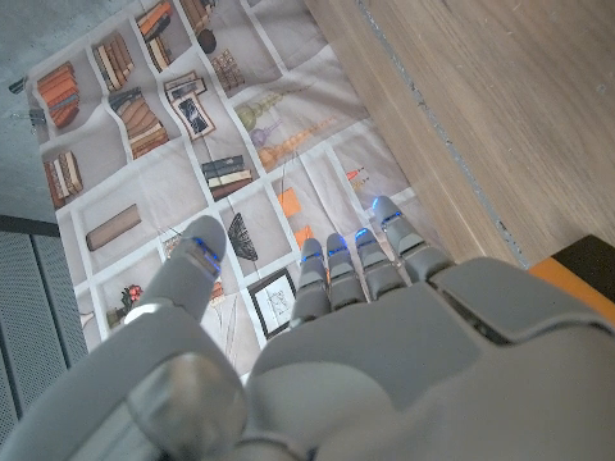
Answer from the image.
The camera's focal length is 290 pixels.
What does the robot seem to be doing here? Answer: No clear task is visible; the robot's open hand is just in front of a printed bookshelf sheet.
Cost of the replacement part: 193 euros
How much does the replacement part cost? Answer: The replacement part costs 193 euros.
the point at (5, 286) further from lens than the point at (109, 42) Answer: yes
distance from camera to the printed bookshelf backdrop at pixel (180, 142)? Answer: ~76.8 cm
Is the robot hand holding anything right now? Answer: No, the hand doesn't appear to be holding anything.
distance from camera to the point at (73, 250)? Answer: ~79.2 cm
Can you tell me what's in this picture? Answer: A grey robotic hand with small blue lights on its fingers is in front of a sheet printed with shelves of books and ornaments, next to a wood-grain surface.
